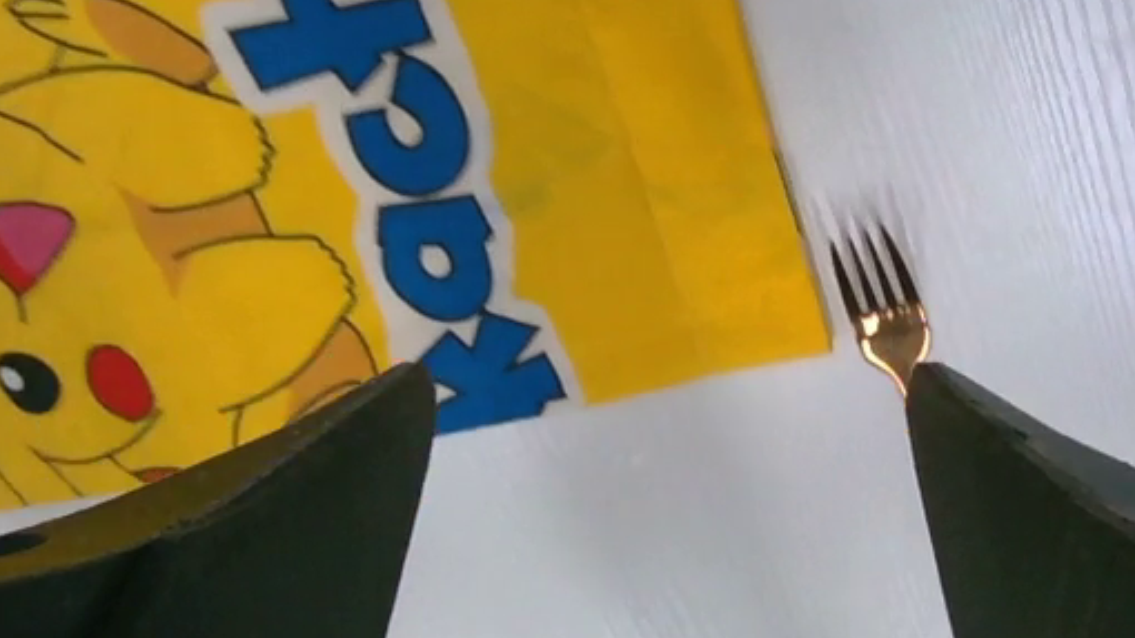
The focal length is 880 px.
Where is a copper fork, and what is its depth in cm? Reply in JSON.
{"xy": [884, 305], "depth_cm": 28.2}
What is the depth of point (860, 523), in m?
0.316
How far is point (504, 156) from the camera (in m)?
0.284
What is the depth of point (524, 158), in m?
0.283
